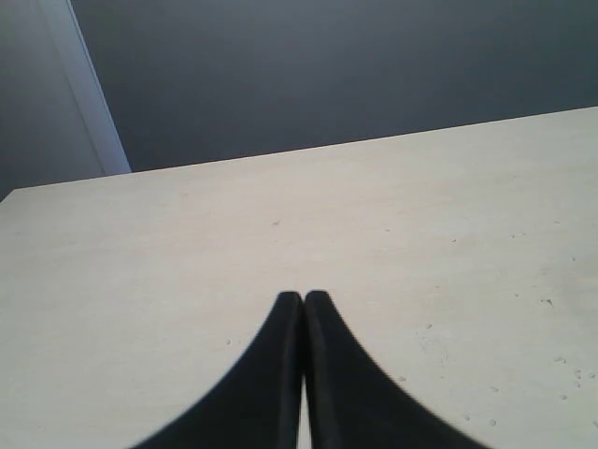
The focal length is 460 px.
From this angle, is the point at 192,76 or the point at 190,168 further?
the point at 192,76

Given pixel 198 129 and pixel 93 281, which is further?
pixel 198 129

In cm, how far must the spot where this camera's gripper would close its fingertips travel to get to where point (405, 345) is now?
25.7

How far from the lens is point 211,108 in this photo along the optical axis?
3.172 feet

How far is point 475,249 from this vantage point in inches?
17.43

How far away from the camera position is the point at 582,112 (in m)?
0.688

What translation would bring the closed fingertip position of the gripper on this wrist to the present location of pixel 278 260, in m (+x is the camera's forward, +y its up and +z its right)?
(0.349, -0.026, -0.020)

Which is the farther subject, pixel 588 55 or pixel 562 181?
pixel 588 55

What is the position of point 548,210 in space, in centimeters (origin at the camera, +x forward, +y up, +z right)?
(48.4, -0.7, 26.3)

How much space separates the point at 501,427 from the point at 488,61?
817 mm

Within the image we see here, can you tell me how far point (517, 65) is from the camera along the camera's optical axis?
940mm

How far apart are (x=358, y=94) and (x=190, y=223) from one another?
1.767 ft

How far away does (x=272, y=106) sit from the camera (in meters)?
0.966

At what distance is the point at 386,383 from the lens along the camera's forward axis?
0.076 metres

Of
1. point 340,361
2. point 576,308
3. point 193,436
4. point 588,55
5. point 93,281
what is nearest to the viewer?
point 193,436

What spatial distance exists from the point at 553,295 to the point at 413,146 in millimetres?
329

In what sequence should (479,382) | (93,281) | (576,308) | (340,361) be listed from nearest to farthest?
1. (340,361)
2. (479,382)
3. (576,308)
4. (93,281)

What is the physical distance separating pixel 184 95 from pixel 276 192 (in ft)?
1.521

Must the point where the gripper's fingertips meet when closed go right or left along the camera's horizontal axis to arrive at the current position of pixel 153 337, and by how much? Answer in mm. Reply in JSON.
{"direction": "left", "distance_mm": 125}

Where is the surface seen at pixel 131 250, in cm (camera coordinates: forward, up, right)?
(52.4, -5.3, -18.8)

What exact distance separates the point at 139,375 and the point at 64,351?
0.281ft

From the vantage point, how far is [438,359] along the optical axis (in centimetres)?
33.7

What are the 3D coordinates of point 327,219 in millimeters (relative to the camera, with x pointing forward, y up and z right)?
(524, -18, 35)

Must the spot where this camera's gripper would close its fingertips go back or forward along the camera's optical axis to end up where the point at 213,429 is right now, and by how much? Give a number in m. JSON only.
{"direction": "back", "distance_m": 0.058}

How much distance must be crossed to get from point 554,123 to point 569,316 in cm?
40.5

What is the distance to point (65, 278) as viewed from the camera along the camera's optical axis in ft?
1.622

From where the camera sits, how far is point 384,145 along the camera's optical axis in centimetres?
67.9
